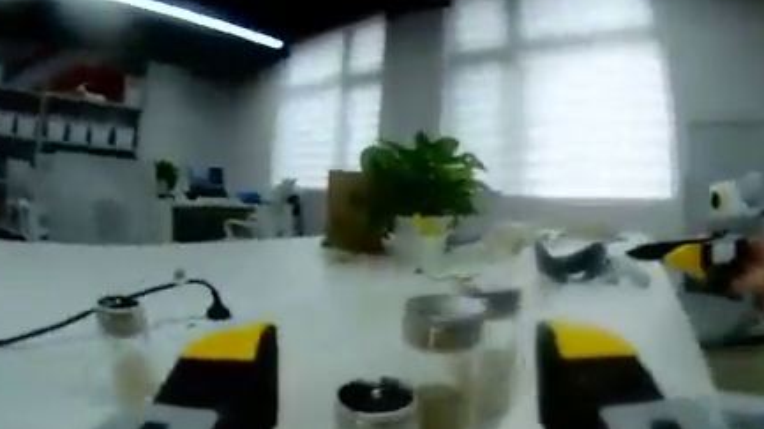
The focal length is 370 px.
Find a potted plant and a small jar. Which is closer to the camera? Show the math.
Potted plant: at (424, 186), depth ≈ 99.6 cm
Small jar: at (443, 323), depth ≈ 21.1 cm
Depths: 21.1 < 99.6
Closer: small jar
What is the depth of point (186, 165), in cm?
451.9
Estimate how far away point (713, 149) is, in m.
1.485
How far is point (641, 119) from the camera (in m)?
2.058
